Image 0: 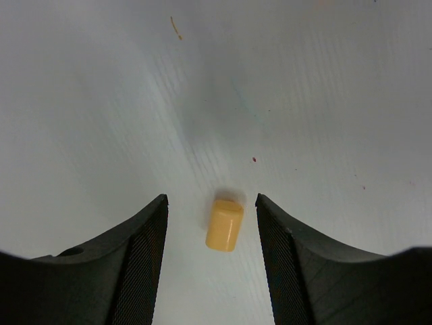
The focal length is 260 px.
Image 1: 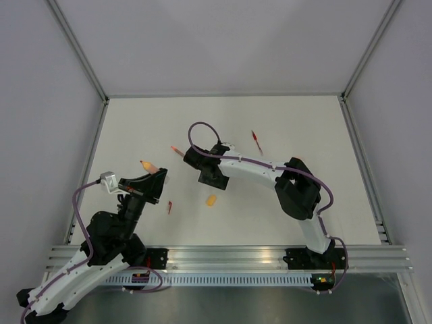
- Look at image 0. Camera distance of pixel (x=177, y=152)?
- approx. 19 cm
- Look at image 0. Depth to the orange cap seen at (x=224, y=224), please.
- approx. 19 cm
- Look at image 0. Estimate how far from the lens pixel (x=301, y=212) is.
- approx. 20 cm
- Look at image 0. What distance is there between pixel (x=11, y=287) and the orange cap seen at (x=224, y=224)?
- approx. 16 cm
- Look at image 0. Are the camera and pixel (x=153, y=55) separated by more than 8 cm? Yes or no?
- yes
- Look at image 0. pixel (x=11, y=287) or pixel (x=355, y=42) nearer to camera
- pixel (x=11, y=287)
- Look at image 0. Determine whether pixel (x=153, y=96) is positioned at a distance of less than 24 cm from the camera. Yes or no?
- yes
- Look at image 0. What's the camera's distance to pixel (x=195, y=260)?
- approx. 23 cm
